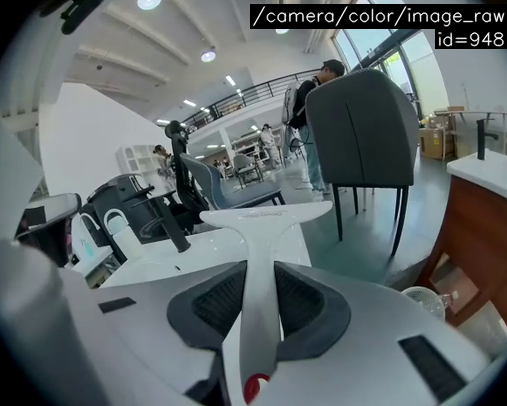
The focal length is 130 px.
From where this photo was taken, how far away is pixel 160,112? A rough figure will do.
4374 mm

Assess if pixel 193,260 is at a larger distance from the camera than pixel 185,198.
no

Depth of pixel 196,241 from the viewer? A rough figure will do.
395 mm

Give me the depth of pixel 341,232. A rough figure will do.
709 mm

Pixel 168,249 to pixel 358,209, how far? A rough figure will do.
1270 mm

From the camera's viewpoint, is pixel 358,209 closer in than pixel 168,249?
no

